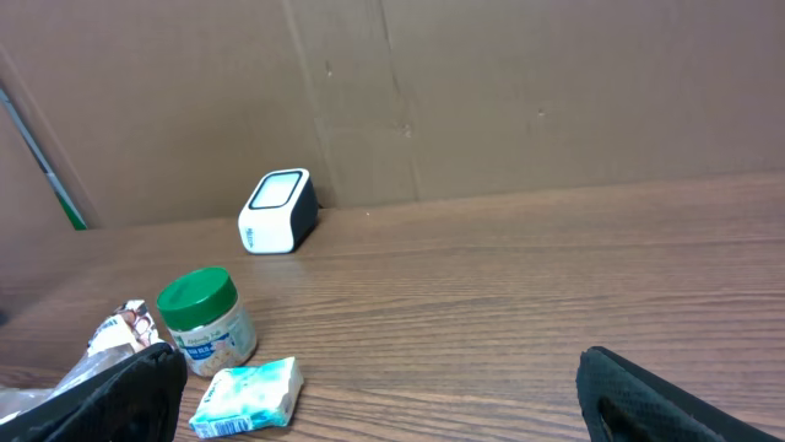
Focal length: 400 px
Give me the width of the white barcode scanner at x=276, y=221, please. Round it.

Roughly 0.12m.

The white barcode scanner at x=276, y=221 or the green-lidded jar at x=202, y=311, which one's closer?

The green-lidded jar.

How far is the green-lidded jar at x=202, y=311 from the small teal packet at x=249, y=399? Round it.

Roughly 0.09m.

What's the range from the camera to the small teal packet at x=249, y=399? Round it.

Roughly 0.30m.

